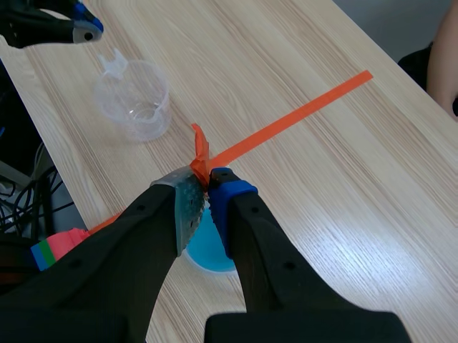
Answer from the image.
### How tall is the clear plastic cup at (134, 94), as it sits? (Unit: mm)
88 millimetres.

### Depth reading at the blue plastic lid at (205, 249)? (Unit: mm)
363 millimetres.

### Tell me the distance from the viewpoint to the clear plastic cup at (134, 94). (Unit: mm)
443 millimetres.

